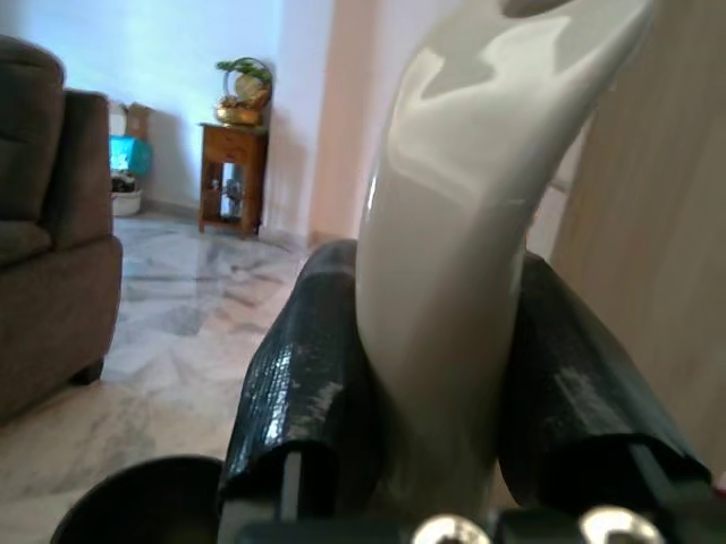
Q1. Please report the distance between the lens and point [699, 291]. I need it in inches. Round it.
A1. Maybe 34 inches.

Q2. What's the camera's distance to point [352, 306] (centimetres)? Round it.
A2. Looks like 6 centimetres.

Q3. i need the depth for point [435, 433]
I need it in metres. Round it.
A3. It's about 0.06 metres away.

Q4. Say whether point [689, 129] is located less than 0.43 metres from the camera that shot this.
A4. no

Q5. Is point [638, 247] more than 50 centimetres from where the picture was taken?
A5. yes

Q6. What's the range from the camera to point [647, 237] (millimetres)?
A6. It's 857 millimetres away.

